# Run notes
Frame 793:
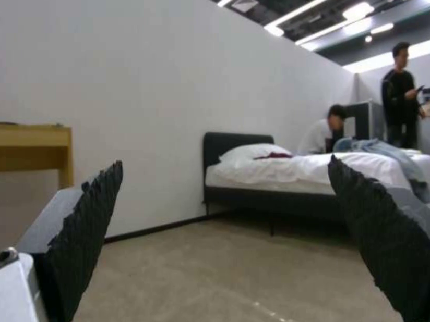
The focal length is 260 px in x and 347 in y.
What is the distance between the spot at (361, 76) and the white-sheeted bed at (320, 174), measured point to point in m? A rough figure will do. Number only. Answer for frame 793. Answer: 5.1
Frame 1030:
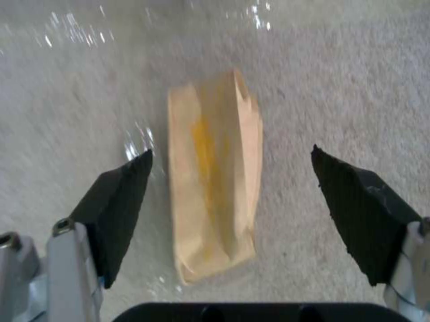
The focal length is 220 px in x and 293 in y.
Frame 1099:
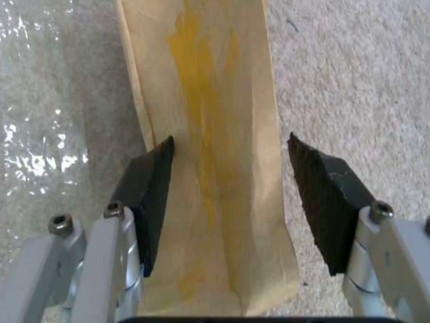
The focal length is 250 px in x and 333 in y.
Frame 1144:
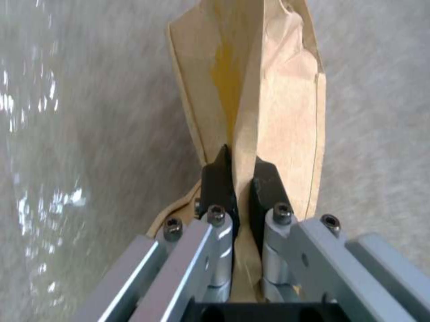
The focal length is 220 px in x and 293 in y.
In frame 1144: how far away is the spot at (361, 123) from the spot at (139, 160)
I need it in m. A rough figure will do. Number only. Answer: 0.3
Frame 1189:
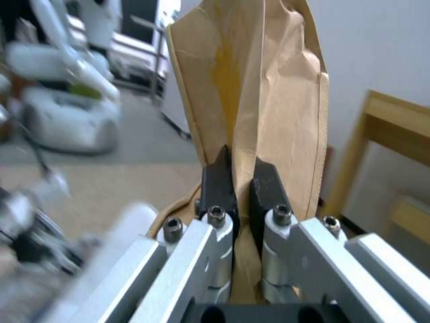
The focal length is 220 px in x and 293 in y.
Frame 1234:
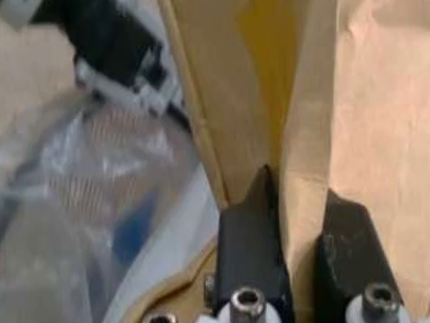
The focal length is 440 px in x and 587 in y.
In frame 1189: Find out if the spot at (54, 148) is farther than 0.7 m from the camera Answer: yes
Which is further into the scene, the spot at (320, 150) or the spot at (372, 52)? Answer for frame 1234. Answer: spot at (372, 52)
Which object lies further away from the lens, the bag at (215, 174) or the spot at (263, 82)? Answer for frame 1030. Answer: spot at (263, 82)
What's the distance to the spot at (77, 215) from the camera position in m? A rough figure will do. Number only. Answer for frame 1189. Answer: 1.0
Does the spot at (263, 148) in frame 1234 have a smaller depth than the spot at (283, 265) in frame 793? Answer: yes
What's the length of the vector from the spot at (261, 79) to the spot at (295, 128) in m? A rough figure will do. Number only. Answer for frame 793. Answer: 1.1
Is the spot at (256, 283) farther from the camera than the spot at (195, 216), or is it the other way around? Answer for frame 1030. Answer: spot at (256, 283)
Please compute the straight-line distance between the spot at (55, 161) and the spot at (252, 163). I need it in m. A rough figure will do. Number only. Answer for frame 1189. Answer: 1.4
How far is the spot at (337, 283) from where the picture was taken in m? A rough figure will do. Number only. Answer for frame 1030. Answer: 0.3
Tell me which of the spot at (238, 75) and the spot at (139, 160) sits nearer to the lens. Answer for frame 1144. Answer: spot at (238, 75)
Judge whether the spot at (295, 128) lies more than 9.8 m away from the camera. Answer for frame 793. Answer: no
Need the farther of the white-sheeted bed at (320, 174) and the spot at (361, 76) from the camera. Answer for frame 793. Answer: spot at (361, 76)
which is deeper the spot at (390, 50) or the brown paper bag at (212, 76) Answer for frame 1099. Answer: spot at (390, 50)
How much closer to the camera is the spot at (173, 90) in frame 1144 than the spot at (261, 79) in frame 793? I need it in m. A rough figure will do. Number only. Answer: 3.8
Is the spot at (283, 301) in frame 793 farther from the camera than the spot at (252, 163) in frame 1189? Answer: yes
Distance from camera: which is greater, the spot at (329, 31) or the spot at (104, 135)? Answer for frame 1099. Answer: spot at (329, 31)
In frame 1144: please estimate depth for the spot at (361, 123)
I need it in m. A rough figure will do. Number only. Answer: 0.3
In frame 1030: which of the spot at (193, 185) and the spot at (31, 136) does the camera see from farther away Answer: spot at (31, 136)
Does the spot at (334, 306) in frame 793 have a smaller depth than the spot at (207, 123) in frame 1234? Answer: no
